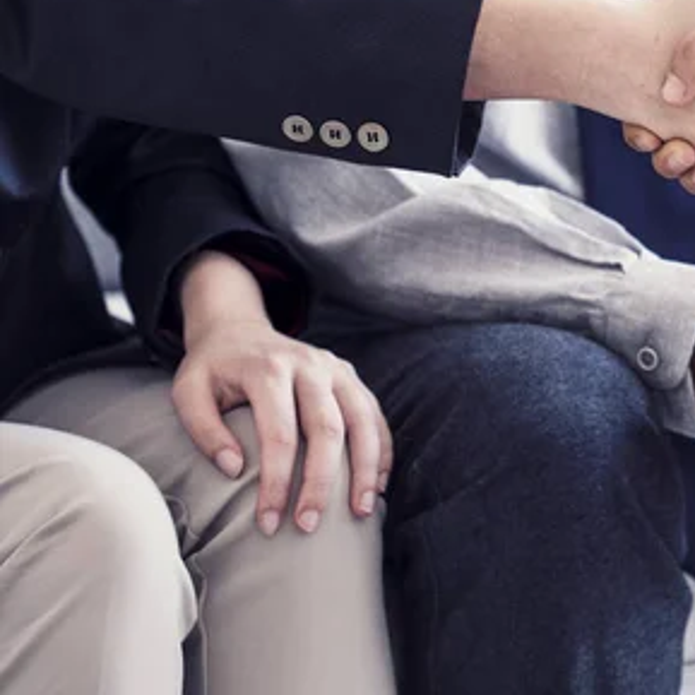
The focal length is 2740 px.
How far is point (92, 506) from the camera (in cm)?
109.9
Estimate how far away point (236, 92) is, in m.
1.19
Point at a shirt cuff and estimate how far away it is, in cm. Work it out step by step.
Position in the image: (667, 330)
Endpoints: (664, 260), (669, 429)
Size in pixels = √((669 − 664)² + (429 − 260)²) = 169 px
Actual size ≈ 7.7 cm
Distance from the camera = focal length × actual size ÷ size in pixels = 2740 × 7.7 ÷ 169 = 124.8 cm
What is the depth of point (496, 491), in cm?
116.5
